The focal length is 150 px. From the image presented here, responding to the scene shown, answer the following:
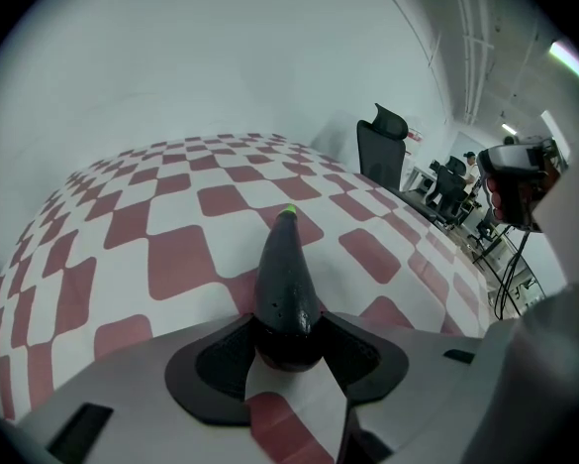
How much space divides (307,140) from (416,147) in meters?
1.38

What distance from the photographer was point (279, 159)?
39.7 centimetres

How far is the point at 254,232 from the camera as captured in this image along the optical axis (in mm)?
172

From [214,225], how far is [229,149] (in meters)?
0.36

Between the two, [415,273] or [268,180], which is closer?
[415,273]

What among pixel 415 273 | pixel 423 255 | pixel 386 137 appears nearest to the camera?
pixel 415 273

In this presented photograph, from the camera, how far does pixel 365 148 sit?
730 millimetres

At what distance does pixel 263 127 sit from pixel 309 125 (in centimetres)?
29.2

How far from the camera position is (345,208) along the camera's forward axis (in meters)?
0.26

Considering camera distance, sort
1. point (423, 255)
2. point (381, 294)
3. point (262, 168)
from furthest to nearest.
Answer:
point (262, 168) > point (423, 255) > point (381, 294)

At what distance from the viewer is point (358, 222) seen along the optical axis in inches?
9.05

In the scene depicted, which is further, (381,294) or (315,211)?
(315,211)

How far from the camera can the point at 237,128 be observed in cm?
59.3

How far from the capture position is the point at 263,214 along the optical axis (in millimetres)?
200

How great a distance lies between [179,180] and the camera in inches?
9.19

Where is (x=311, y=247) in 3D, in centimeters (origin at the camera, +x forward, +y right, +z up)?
(17.1, 2.5, -1.8)

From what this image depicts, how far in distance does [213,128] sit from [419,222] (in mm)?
803

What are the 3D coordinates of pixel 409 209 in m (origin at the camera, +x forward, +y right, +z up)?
(0.331, 0.314, 0.061)

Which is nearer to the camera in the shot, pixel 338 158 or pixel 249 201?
pixel 249 201

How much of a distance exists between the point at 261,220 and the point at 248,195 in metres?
0.06

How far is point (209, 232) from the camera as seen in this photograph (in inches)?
6.27

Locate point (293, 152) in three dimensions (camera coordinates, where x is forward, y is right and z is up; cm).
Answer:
(48.9, 1.4, 27.9)
